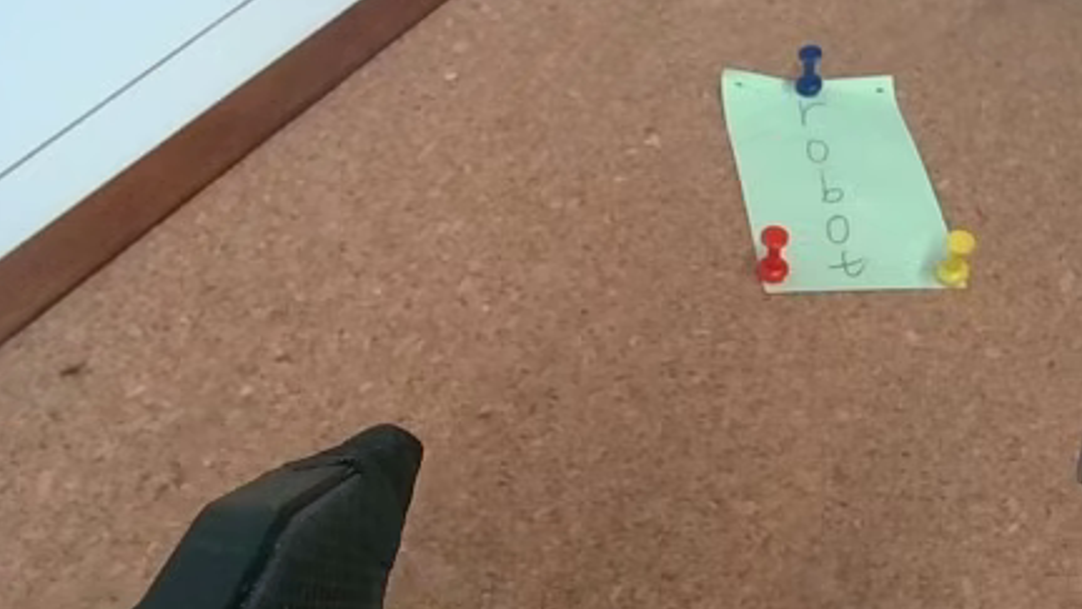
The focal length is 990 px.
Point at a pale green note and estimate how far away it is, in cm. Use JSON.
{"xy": [830, 166], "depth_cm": 26.0}
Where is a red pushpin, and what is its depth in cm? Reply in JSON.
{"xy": [775, 236], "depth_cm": 22.8}
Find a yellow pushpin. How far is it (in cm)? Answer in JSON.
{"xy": [953, 269], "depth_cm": 23.8}
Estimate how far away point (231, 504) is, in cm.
7.9
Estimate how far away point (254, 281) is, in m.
0.223
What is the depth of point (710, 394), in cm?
21.6
